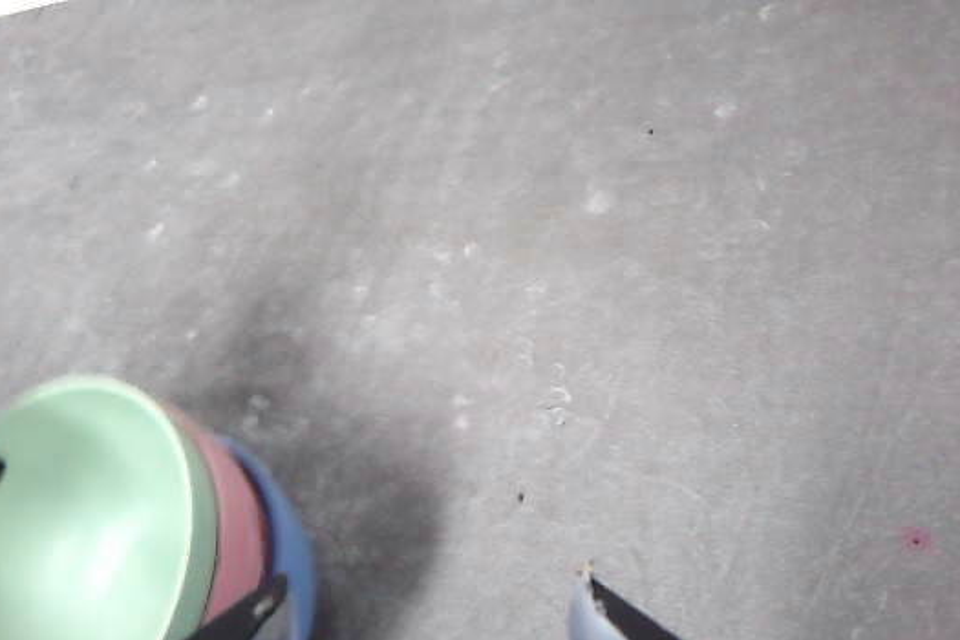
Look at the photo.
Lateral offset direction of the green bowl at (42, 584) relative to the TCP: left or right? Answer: I'm going with left.
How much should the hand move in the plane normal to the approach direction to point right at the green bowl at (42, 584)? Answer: Move the gripper 16.5 cm to the left and 11.3 cm down.
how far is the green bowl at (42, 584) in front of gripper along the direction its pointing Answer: I'd say 18.9 cm.
